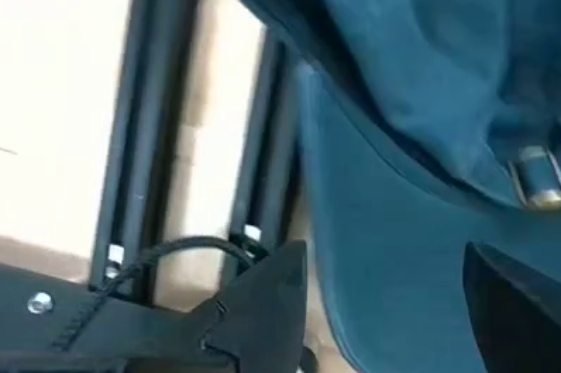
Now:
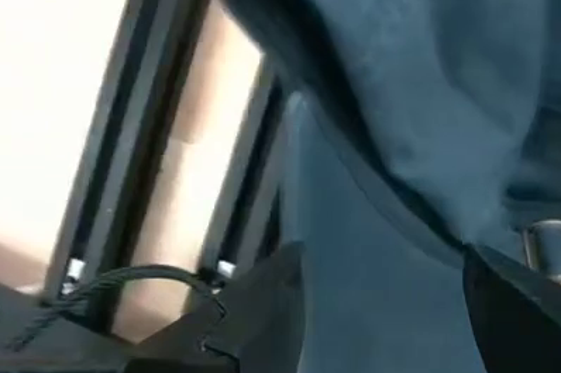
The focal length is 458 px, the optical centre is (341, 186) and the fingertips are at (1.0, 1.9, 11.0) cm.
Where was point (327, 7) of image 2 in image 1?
out of view
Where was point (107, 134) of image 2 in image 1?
[129, 129]
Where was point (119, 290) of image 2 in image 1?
[157, 266]
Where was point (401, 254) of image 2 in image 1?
[406, 194]
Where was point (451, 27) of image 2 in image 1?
out of view
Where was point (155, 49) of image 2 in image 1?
[162, 43]
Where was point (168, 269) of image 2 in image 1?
[202, 239]
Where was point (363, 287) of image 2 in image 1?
[378, 226]
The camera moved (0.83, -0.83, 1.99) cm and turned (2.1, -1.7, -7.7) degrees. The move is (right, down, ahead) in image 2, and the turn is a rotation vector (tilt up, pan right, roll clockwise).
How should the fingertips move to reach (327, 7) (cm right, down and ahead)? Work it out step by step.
Same point in image 1: out of view, so can't triangulate
Depth by eye ≈ 9.9 cm
Right of the camera = (x − centre x) × depth ÷ focal length = (327 − 341) × 9.9 ÷ 458 = -0.3 cm
Down from the camera = (y − centre y) × depth ÷ focal length = (7 − 186) × 9.9 ÷ 458 = -3.9 cm
From the fingertips = (right, down, depth) − fingertips = (-0.3, -3.9, 9.9) − (1.0, 1.9, 11.0) = (-1.3, -5.8, -1.1) cm
Would the fingertips close on that exact spot? no
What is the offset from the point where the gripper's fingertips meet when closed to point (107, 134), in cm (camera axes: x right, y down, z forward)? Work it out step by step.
Same point in image 1: (129, 129)
Lens distortion: small
Corrected for the turn = (129, 129) rotated by (-2.1, 1.7, 7.7) degrees = (154, 120)
Shift in x = 154 − 107 = 47 px
Pixels from centre = 154 − 341 = -187 px
Depth = (focal length × move right − pixels from centre × move ahead) ÷ shift = (458 × 0.83 − (-187) × 1.99) ÷ 47 = (380.14 − (-372.13)) ÷ 47 = 752.27 ÷ 47 = 16.0 cm
Right of the camera = (x − centre x) × depth ÷ focal length = (107 − 341) × 16.0 ÷ 458 = -8.2 cm
Down from the camera = (y − centre y) × depth ÷ focal length = (134 − 186) × 16.0 ÷ 458 = -1.8 cm
From the fingertips = (right, down, depth) − fingertips = (-8.2, -1.8, 16.0) − (1.0, 1.9, 11.0) = (-9.2, -3.7, 5.0) cm
Would the fingertips close on that exact spot? no
